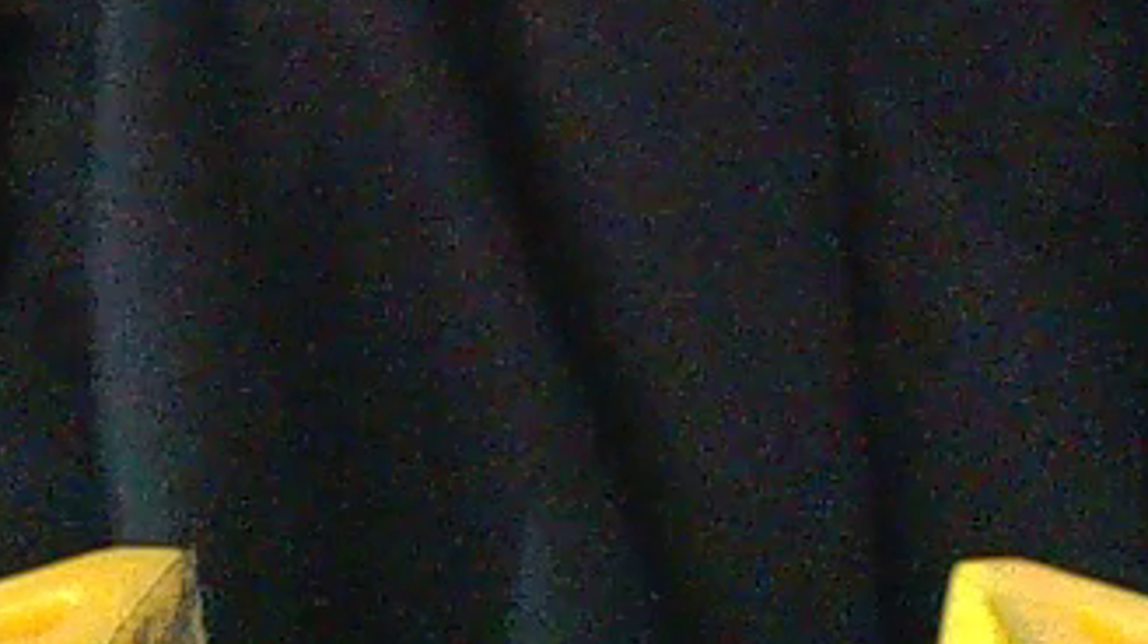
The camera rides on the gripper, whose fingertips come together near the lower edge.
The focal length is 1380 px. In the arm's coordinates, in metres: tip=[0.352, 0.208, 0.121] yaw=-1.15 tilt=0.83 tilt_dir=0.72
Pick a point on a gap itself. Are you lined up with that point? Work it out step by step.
Gap itself: pixel (565, 638)
Spot straight below the gripper: (718, 606)
Error right in the picture: about -0.013 m
Error up in the picture: about -0.003 m
Picture right, in the arm's axes = (cos(yaw), sin(yaw)) = (cos(-1.15), sin(-1.15)) = (0.408, -0.913)
Picture up, in the arm's axes = (-sin(yaw), cos(yaw)) = (0.913, 0.408)
Move = error right * picture right + error up * picture up = -0.013 * (0.408, -0.913) + (-0.003) * (0.913, 0.408) = (-0.008, 0.011) m
Goal = tip + move = (0.352, 0.208) + (-0.008, 0.011) = (0.344, 0.219) m
Distance to move = sqrt((-0.008)^2 + 0.011^2) = 0.014 m
Lined up (within 0.02 m)? 0.014 < 0.02, so yes
